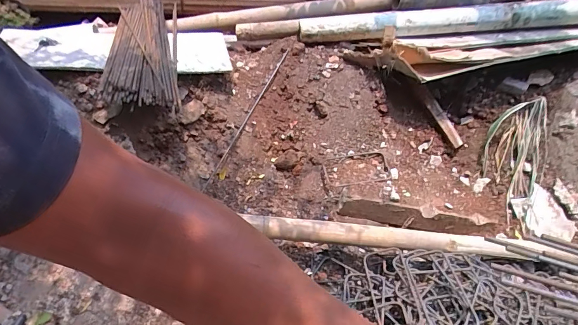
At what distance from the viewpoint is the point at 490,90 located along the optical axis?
1.652 meters

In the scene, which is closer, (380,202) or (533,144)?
(380,202)

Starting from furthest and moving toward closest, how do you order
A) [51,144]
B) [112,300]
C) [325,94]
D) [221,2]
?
[221,2] > [325,94] > [112,300] > [51,144]

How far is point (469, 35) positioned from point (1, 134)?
177.6 cm

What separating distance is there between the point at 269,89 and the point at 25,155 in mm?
1304

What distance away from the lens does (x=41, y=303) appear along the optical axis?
1084 millimetres

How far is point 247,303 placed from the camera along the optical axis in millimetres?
256

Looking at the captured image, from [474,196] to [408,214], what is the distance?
0.360 metres

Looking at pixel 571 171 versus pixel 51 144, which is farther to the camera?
pixel 571 171

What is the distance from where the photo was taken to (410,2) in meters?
1.592

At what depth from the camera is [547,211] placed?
155.4 cm

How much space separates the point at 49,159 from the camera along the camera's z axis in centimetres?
18.3

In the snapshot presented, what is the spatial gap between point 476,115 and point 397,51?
564mm

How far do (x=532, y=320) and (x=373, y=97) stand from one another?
2.983ft

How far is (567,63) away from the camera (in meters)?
1.696

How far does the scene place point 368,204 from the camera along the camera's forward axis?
1316 millimetres

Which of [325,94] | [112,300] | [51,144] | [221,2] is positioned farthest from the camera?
[221,2]

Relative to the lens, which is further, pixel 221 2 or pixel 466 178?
pixel 221 2

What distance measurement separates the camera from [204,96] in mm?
1340

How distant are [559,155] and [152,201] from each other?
6.276 feet

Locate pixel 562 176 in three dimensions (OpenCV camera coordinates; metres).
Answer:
(1.194, 0.062, 1.626)

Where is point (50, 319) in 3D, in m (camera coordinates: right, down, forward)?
(-0.677, 0.446, 1.065)

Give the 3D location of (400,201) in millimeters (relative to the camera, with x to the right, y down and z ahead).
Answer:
(399, 139, 1333)
